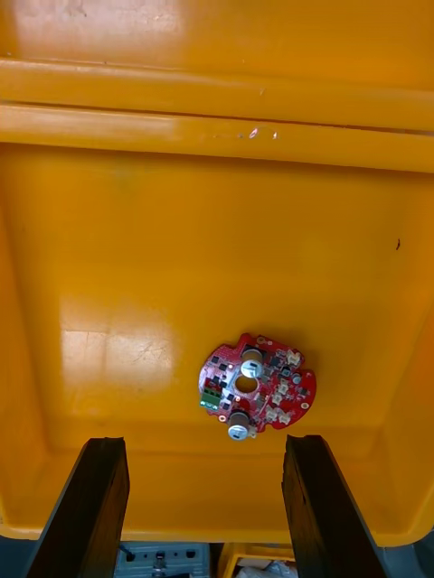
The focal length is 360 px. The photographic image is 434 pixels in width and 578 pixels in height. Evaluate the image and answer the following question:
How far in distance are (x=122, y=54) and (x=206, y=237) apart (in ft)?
0.372

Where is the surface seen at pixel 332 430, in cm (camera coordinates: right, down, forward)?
(11.1, 13.5, 31.7)

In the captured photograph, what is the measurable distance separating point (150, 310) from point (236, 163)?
0.392ft

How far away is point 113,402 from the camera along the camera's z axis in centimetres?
30.1

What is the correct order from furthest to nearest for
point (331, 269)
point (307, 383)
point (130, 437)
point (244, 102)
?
point (130, 437) → point (307, 383) → point (331, 269) → point (244, 102)

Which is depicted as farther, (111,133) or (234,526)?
(234,526)

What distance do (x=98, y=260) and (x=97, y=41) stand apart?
12.7 centimetres

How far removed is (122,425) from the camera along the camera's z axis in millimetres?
314

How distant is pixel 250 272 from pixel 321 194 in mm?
69

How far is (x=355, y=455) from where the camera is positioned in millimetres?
329

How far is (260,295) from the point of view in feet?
0.840

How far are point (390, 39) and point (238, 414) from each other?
0.885 ft

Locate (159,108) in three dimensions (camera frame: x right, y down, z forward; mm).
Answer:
(-20, -70, 145)

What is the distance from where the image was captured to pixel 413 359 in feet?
0.920

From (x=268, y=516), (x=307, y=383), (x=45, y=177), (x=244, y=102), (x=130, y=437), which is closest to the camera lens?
(x=244, y=102)

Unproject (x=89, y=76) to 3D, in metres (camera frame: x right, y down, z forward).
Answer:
(-0.047, -0.081, 0.139)

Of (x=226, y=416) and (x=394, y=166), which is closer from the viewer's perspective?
(x=394, y=166)

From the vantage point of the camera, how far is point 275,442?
32.1cm

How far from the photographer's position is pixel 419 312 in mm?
265

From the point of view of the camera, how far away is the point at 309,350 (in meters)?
0.278

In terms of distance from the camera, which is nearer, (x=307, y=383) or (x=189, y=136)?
(x=189, y=136)

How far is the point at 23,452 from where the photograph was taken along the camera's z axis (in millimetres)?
286

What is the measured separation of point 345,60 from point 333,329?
0.579 ft
